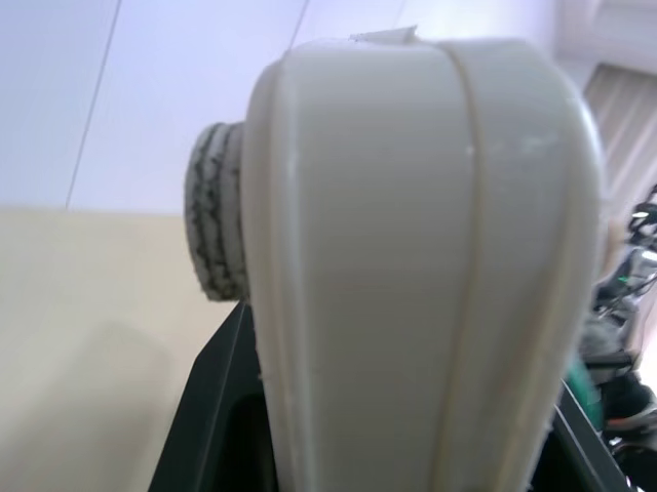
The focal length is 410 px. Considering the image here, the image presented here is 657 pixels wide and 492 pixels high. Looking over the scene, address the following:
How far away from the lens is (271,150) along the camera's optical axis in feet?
0.178

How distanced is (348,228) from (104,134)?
56.0 centimetres

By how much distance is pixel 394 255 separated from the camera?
0.176 feet

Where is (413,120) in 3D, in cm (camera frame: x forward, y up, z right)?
(5.4, 1.7, 1.1)

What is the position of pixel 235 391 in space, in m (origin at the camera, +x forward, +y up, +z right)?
(0.062, -0.022, -0.014)

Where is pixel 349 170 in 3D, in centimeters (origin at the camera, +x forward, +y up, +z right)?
(5.3, 1.0, 0.3)

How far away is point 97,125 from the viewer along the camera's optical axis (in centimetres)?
50.1

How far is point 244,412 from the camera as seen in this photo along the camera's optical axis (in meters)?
0.061

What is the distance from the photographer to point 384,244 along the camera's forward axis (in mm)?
53

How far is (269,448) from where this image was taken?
2.45 inches

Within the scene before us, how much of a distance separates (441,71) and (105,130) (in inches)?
21.94

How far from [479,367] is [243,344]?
1.49 inches

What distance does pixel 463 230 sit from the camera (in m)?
0.053

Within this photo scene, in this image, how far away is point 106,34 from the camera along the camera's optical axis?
46.2 cm

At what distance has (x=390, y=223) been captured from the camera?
0.174 ft

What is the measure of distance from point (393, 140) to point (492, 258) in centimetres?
2.0

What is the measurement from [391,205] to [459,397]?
3.1 centimetres
